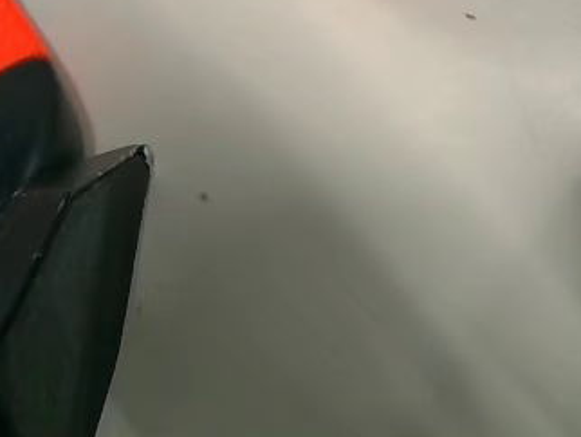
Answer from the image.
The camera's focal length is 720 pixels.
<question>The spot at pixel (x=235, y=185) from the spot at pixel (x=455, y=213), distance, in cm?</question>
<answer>3.2 centimetres or so.</answer>
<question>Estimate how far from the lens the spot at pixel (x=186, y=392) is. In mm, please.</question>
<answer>Depth: 94 millimetres.</answer>
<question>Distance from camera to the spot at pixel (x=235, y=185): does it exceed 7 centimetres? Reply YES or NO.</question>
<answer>YES</answer>
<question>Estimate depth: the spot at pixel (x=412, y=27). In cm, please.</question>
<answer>Somewhere near 11.7 centimetres.</answer>
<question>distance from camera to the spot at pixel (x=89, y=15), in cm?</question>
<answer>12.1 centimetres from the camera.</answer>
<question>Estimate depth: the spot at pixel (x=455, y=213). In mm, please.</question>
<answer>Around 103 millimetres.</answer>
